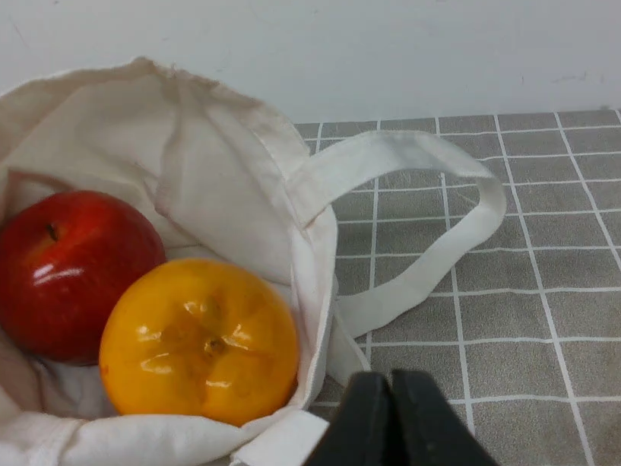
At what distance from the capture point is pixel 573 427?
1.034 feet

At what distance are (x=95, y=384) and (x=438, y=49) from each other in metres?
0.391

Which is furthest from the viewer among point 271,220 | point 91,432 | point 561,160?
point 561,160

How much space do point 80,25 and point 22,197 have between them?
280mm

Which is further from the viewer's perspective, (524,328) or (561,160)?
(561,160)

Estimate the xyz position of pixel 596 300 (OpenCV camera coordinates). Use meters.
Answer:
(0.164, 0.039, 0.387)

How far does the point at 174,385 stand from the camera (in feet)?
0.907

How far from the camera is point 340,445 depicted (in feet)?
0.272

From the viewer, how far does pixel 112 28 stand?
58.0cm

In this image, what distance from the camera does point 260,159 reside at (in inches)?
13.46

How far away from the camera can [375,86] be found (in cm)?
60.0

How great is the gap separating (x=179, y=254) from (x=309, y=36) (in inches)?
10.36

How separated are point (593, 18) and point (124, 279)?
1.427ft

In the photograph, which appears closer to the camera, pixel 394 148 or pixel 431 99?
pixel 394 148

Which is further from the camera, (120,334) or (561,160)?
(561,160)

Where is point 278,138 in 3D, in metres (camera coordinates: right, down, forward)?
(-0.015, -0.045, 0.332)

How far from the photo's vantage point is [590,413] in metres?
0.321

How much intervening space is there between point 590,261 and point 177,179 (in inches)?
9.92

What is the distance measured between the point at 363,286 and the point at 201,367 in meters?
0.152

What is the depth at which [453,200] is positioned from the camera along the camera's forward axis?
48.3 cm

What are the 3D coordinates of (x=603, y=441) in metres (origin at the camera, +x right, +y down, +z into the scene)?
(0.134, 0.095, 0.308)

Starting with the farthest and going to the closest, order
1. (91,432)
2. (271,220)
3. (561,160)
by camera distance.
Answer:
1. (561,160)
2. (271,220)
3. (91,432)

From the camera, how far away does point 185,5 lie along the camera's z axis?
0.564 meters
